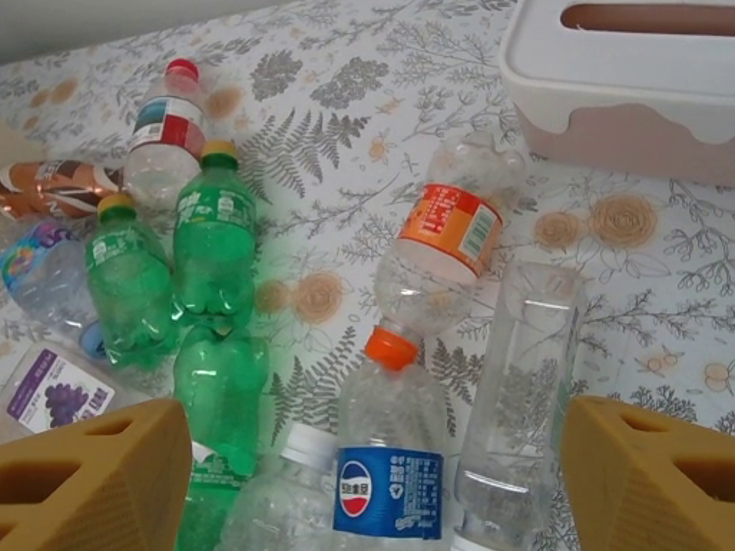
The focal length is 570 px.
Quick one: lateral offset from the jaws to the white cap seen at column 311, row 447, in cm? left 3.6 centimeters
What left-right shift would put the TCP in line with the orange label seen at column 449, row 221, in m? right 0.045 meters
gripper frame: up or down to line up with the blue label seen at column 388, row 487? down
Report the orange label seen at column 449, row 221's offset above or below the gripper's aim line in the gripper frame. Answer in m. down 0.078 meters
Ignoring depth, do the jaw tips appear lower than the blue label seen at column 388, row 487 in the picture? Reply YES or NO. NO
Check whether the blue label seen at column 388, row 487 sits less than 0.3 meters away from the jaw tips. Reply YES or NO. YES
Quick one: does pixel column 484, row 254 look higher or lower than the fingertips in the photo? higher
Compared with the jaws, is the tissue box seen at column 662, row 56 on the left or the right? right
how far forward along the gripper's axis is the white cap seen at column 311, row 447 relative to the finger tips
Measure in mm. about 163 millimeters
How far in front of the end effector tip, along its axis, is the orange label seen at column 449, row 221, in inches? about 9.3 inches
